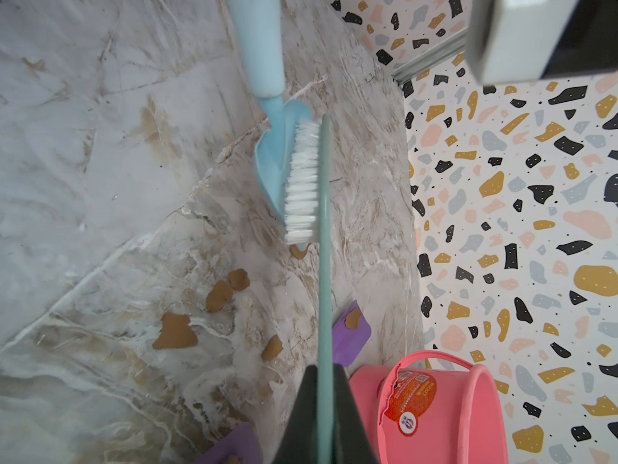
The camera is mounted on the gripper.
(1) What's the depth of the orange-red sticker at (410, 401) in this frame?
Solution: 31 cm
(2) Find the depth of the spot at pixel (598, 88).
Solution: 47 cm
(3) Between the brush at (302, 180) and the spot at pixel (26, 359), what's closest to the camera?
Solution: The brush at (302, 180)
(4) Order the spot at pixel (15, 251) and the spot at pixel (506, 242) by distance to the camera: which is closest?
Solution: The spot at pixel (15, 251)
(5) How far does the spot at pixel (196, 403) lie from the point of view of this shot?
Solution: 25 cm
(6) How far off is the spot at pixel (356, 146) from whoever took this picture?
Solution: 51 cm
